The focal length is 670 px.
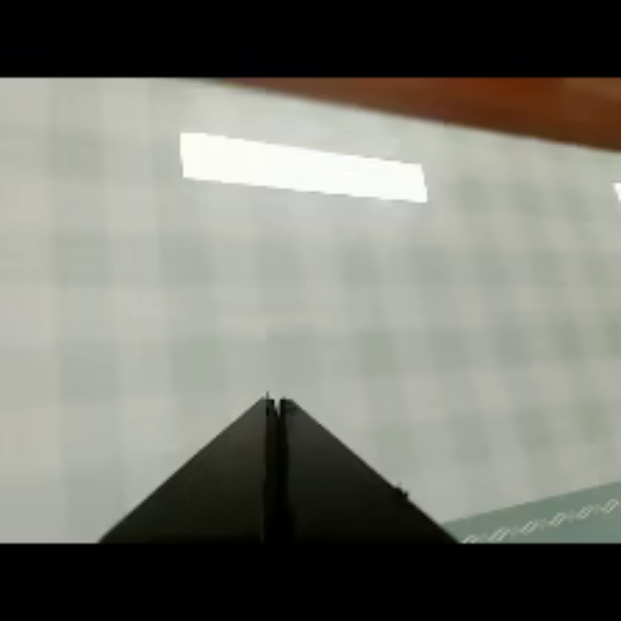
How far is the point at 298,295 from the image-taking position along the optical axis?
1.738 feet

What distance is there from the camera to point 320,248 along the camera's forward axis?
1.822ft

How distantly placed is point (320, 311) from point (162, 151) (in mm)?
177

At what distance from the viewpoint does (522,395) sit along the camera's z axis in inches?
23.77

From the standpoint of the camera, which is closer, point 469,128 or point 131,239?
point 131,239

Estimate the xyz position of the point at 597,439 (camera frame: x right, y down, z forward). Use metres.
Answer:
(0.290, 0.111, 0.626)

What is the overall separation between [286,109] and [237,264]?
17.4cm

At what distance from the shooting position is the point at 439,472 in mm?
537

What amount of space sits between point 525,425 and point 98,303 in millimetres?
382

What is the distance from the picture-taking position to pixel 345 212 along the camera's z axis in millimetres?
581

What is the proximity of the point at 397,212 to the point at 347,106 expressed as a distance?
117 millimetres

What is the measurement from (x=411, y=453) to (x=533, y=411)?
0.14 meters

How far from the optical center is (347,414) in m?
0.52

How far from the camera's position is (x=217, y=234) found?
1.688ft

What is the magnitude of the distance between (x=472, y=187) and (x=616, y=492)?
1.052ft

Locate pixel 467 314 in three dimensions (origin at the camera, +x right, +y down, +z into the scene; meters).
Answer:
(0.161, -0.006, 0.605)

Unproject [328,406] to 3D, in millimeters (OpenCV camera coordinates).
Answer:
(30, 65, 512)

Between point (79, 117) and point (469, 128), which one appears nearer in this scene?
point (79, 117)

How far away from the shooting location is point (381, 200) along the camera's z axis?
0.61 meters

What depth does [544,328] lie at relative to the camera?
64.5cm

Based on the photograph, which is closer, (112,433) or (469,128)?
(112,433)
